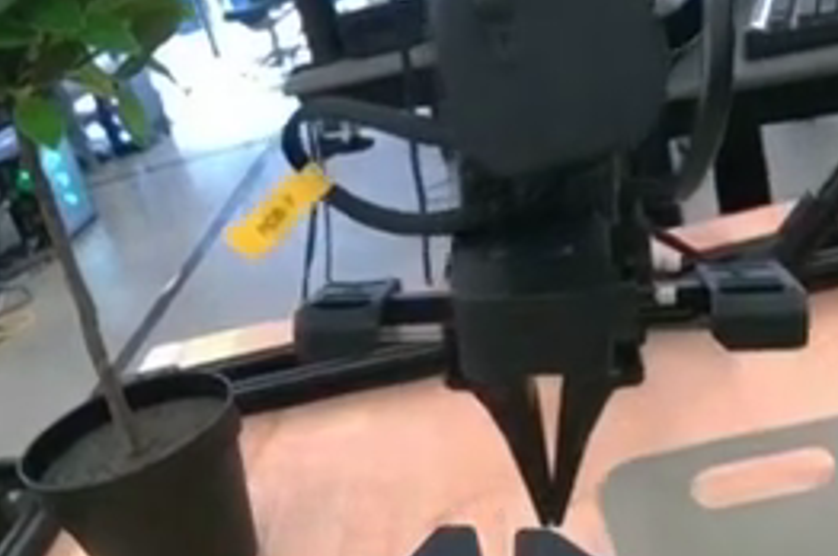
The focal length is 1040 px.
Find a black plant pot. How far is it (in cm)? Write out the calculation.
Pixel: (155, 516)
Opposite edges: (68, 529), (242, 464)
Apparent span = sqrt((242 - 68)**2 + (529 - 464)**2) = 186 px
Physical span ~ 9.4 cm
Distance = focal length * physical span / apparent span = 1040 * 9.4 / 186 = 52.6 cm
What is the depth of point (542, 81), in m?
0.271
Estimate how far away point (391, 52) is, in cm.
119.1
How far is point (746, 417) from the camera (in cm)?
58.6
